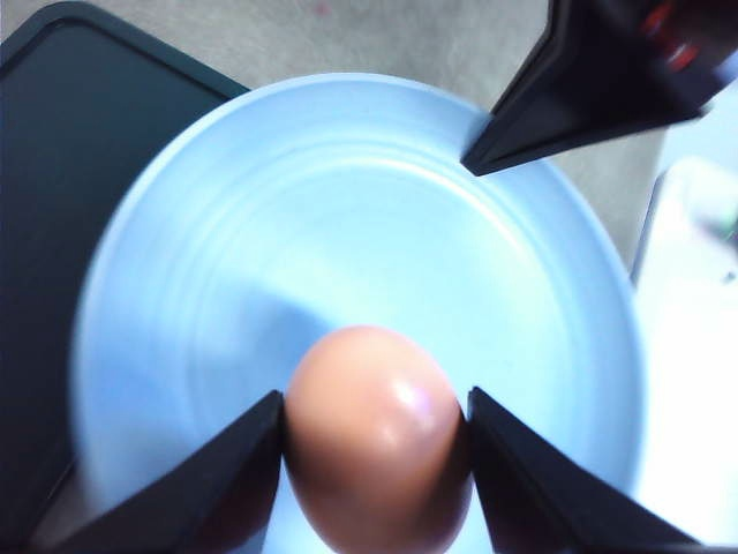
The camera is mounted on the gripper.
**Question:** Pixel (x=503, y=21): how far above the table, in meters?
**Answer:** 0.000 m

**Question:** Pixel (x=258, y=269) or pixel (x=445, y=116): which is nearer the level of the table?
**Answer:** Pixel (x=258, y=269)

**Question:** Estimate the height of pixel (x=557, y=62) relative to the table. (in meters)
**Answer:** 0.135 m

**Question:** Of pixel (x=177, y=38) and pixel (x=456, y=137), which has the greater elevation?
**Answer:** Pixel (x=456, y=137)

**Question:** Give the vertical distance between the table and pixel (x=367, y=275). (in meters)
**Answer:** 0.059 m

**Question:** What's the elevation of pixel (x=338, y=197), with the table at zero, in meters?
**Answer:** 0.068 m

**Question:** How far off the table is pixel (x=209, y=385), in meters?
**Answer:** 0.053 m

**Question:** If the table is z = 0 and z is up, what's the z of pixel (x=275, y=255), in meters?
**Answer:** 0.061 m

